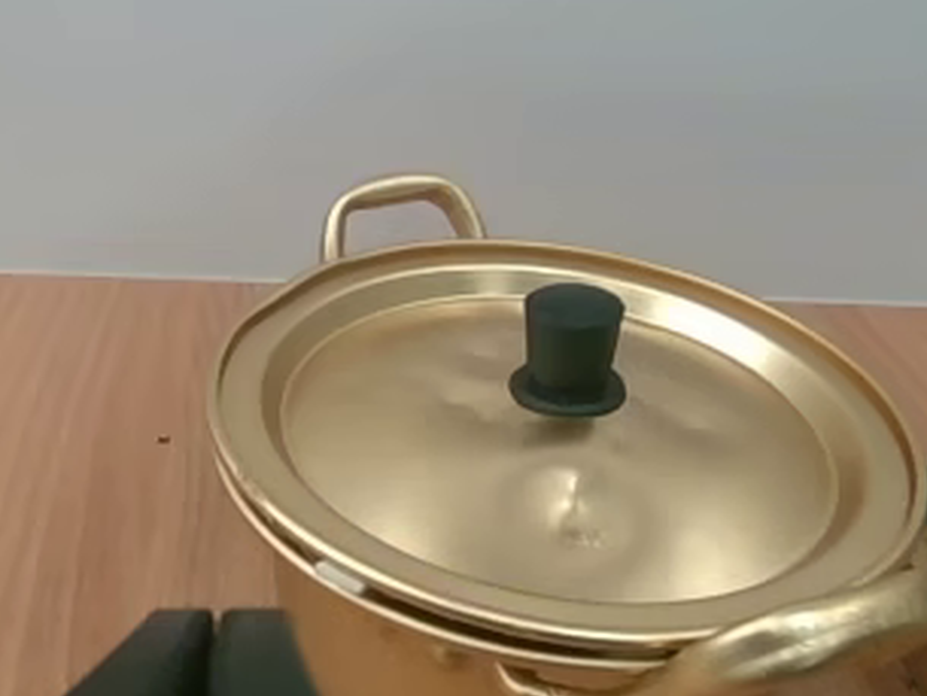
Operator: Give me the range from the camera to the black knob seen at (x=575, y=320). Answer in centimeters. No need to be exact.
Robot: That's 27 centimeters.
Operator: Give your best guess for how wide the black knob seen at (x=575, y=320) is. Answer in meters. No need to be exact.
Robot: Around 0.02 meters, I'd say.
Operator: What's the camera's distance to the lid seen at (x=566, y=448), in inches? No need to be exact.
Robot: It's about 11 inches away.
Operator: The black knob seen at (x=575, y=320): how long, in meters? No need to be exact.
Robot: I make the black knob seen at (x=575, y=320) about 0.03 meters.
